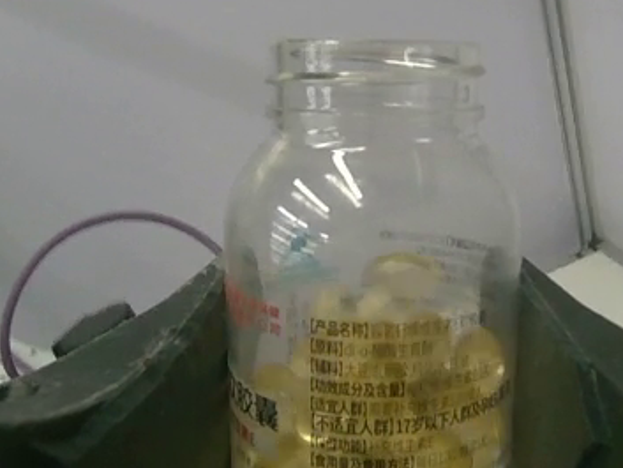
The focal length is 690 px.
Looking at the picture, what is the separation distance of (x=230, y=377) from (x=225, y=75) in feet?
2.573

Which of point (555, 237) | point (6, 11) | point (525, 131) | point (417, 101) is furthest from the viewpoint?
point (555, 237)

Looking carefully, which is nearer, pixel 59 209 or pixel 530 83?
pixel 59 209

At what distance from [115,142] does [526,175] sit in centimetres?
61.5

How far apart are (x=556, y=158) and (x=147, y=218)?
2.069 ft

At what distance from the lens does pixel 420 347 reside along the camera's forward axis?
10.1cm

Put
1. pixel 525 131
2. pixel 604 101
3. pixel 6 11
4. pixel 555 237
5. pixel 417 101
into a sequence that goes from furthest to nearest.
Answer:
1. pixel 555 237
2. pixel 525 131
3. pixel 604 101
4. pixel 6 11
5. pixel 417 101

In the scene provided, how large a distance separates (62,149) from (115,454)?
0.831 m

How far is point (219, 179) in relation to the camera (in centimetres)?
91.8

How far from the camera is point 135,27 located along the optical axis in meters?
0.811

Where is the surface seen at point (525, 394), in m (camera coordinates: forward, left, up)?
(0.110, -0.035, -0.026)

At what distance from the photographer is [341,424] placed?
0.339 ft

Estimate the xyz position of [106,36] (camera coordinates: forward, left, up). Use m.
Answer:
(0.806, 0.236, 0.230)

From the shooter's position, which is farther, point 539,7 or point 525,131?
point 525,131

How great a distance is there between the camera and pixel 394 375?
10.1 cm

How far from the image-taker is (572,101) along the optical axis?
1017 mm

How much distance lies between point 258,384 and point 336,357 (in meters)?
0.015

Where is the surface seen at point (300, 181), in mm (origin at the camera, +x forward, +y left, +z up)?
(103, 1, 8)

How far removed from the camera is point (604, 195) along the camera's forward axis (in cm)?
103.8

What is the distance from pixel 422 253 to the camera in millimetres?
100

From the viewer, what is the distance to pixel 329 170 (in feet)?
0.333

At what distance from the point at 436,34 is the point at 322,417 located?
89.0 centimetres
